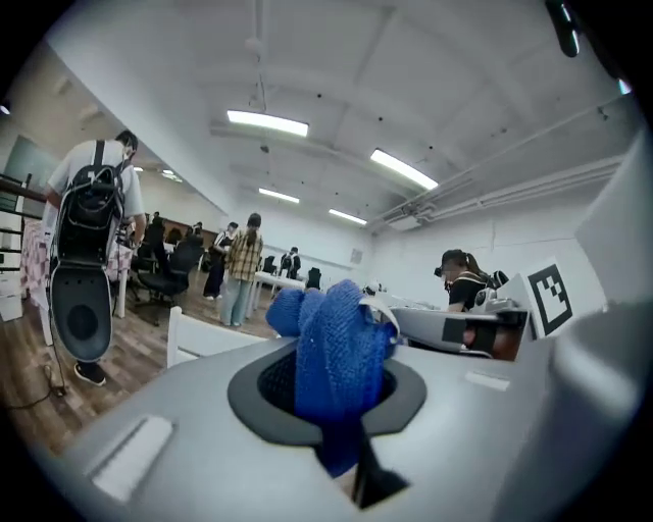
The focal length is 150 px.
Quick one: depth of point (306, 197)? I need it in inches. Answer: Estimated at 195.2 inches.
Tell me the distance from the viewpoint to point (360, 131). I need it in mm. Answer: Approximately 2274 millimeters.
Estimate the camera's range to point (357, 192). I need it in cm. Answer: Point (357, 192) sits about 409.9 centimeters away.
